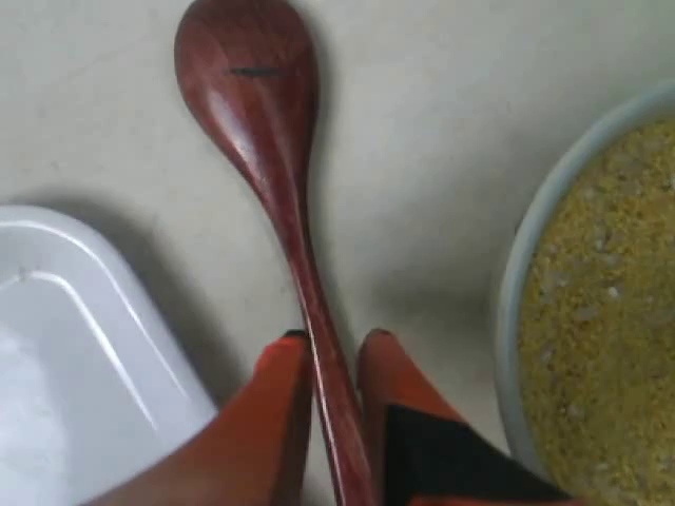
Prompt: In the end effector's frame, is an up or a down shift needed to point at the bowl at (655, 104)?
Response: Up

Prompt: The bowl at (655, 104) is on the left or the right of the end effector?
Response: Right

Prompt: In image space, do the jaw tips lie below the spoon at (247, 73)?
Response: Yes

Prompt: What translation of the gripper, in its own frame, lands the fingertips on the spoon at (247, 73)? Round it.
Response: Left 3 centimetres, up 6 centimetres, forward 4 centimetres

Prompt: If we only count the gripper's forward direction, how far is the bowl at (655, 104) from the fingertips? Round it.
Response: 2 centimetres

